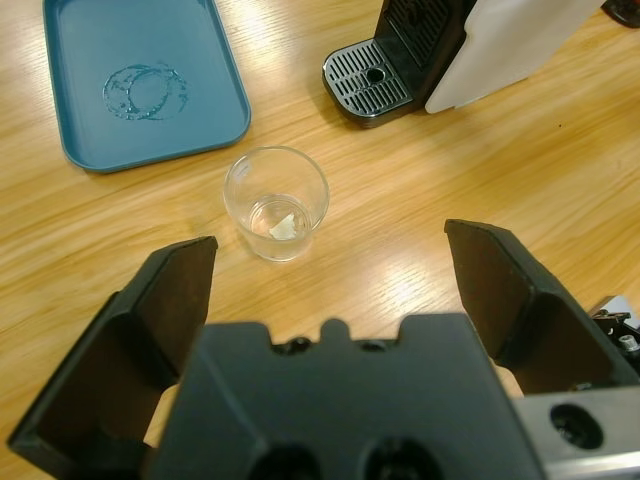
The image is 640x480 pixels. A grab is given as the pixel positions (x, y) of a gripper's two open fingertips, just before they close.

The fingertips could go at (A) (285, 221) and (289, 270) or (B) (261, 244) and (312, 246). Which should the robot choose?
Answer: A

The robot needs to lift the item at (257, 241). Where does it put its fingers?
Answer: [[215, 202], [248, 202]]

